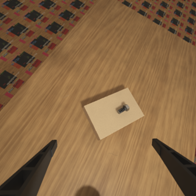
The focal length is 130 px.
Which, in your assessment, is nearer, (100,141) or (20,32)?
(100,141)

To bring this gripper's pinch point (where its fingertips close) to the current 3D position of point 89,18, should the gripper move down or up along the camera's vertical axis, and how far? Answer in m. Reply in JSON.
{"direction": "up", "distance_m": 0.367}

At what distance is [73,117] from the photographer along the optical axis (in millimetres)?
386

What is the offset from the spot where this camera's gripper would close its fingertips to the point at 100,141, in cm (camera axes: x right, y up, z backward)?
(0.0, -8.0, -24.9)

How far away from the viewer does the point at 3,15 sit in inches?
50.83

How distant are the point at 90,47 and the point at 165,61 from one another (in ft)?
1.052

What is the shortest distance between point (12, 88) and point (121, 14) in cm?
96.6

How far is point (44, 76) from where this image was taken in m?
0.409

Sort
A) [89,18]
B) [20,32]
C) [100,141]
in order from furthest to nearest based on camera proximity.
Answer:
[20,32] > [89,18] > [100,141]

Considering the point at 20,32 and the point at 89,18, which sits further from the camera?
the point at 20,32

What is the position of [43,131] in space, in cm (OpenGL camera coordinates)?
(-14.4, -8.9, -35.3)

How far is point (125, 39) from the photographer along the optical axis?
1.810ft

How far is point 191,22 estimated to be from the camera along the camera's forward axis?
2.064 metres

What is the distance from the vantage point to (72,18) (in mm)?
1495

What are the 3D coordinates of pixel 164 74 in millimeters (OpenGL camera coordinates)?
(263, 91, -534)

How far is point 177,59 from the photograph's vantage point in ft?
1.921

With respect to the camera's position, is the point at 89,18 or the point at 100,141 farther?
the point at 89,18

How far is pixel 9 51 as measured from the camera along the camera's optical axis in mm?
1170

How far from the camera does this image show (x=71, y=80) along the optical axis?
42.6 centimetres

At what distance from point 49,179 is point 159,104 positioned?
410mm

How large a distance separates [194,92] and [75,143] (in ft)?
1.647

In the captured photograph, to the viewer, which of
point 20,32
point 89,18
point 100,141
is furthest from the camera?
point 20,32

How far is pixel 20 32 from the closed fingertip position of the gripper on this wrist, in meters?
1.515

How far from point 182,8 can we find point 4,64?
2620mm

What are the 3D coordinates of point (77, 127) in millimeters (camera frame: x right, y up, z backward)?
(-57, -85, -378)

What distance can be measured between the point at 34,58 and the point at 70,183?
45.82 inches
